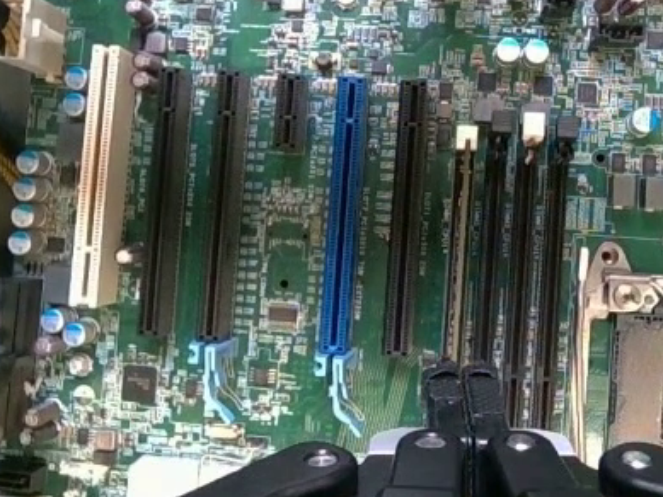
Depth estimate for the spot at pixel (358, 211), please. Answer in mm. Answer: 224 millimetres.
Which is nearer to us in this shot, the spot at pixel (74, 210) or the spot at pixel (639, 177)? Answer: The spot at pixel (639, 177).
In three-dimensional space, how far apart are the spot at pixel (653, 416) and the spot at pixel (639, 177)? Answer in mm. Answer: 77 millimetres.
